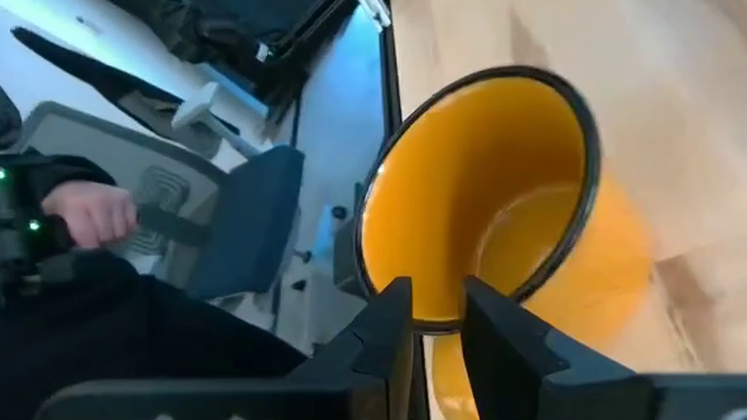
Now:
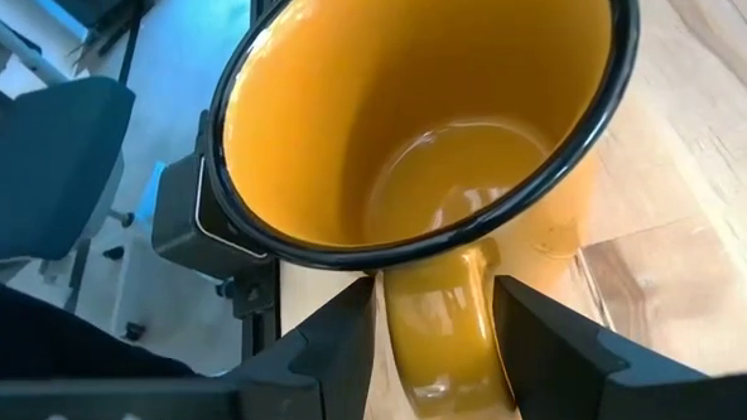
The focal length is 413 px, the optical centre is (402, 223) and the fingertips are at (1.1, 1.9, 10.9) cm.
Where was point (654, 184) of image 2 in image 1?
[722, 202]
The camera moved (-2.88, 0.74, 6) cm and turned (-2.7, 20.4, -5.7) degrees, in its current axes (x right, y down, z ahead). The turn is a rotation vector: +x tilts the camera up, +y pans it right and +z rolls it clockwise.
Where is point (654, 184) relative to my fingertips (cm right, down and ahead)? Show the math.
Match in image 1: (722, 202)
Lens distortion: small
With the camera's turn undone = (722, 202) rotated by (2.7, -20.4, 5.7) degrees = (533, 208)
Shift in x = 533 - 654 = -121 px
Pixels from centre = 533 - 402 = 131 px
Depth = (focal length * move right - pixels from centre * move ahead) / shift = (413 * (-2.88) - 131 * 6) / (-121) = (-1189.44 - 786) / (-121) = -1975.44 / (-121) = 16.3 cm
Right of the camera = (x - centre x) * depth / focal length = (654 - 402) * 16.3 / 413 = 9.9 cm
Down from the camera = (y - centre y) * depth / focal length = (184 - 223) * 16.3 / 413 = -1.5 cm
Offset = (right, down, depth) - fingertips = (9.9, -1.5, 16.3) - (1.1, 1.9, 10.9) = (8.8, -3.4, 5.4) cm
Between the fingers? no
